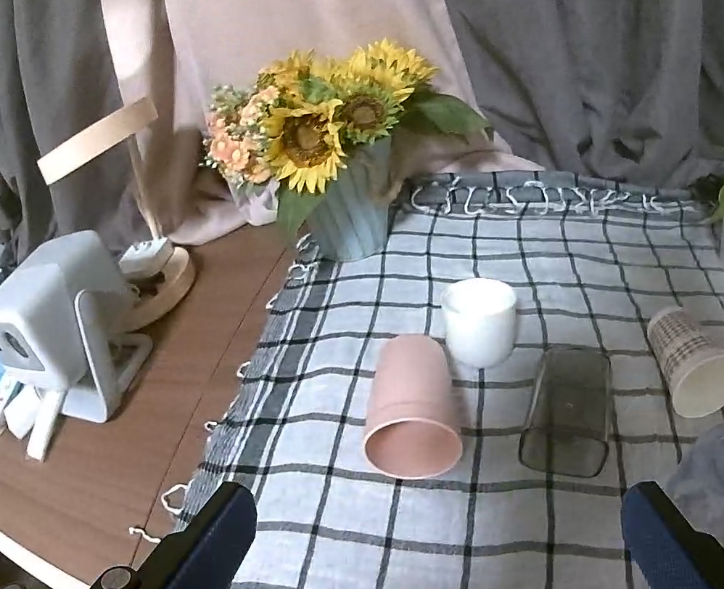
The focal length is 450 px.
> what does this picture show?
it shows a tabletop with several cups on a checked cloth, a bunch of flowers behind them and a boxy device off to the left.
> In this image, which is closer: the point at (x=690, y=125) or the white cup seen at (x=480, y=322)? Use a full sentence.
Looking at the point at (x=690, y=125) and the white cup seen at (x=480, y=322), what sits nearer the lens is the white cup seen at (x=480, y=322).
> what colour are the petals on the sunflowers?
the sunflower petals are yellow.
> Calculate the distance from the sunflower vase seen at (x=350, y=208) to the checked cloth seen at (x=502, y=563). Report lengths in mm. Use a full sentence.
The 3D distance between the sunflower vase seen at (x=350, y=208) and the checked cloth seen at (x=502, y=563) comes to 419 millimetres.
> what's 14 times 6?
it's 84
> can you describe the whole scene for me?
a few cups sit on a checked cloth spread over a wooden surface, some of them lying on their sides. behind them is a container of sunflowers and smaller blooms in front of draped fabric. off to the left there's a pale boxy device on a stand and a wooden stand with a ring-like top.
